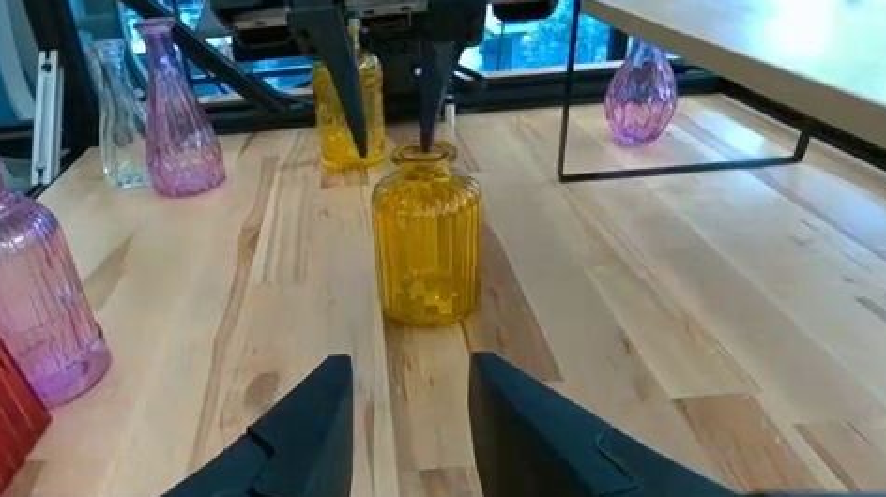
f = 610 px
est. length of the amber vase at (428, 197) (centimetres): 10
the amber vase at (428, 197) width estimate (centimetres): 6
